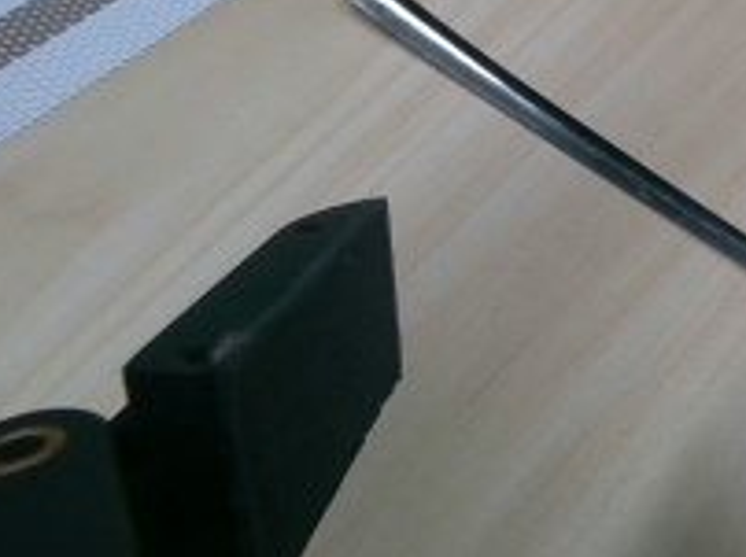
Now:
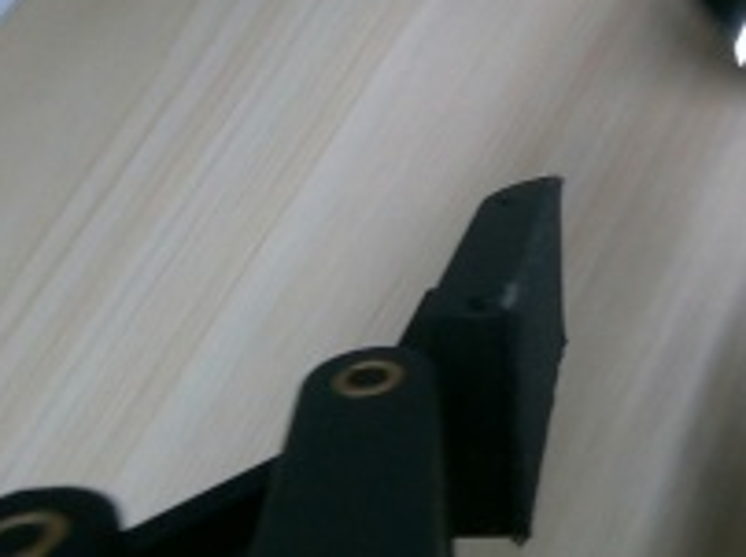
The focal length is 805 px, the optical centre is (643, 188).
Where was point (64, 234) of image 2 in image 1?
[229, 206]
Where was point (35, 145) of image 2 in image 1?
[219, 118]
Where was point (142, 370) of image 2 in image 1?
hidden
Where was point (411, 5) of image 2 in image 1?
[585, 87]
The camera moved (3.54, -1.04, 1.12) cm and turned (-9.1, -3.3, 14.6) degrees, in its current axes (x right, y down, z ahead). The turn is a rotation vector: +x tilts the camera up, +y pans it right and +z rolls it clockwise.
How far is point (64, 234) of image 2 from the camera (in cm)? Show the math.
Same point in image 1: (229, 206)
Lens distortion: small
Corrected for the turn = (229, 206) rotated by (9.1, 3.3, -14.6) degrees = (287, 176)
Disparity in x = 287 - 64 = 223 px
Pixels from centre = 287 - 643 = -356 px
Depth = (focal length · move right - pixels from centre · move ahead) / disparity = (805 · 3.54 - (-356) · 1.12) / 223 = (2849.7 - (-398.72)) / 223 = 3248.42 / 223 = 14.6 cm
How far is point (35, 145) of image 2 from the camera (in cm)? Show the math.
Same point in image 1: (219, 118)
Lens distortion: too large to triangulate
Estimated depth ≈ 15.0 cm
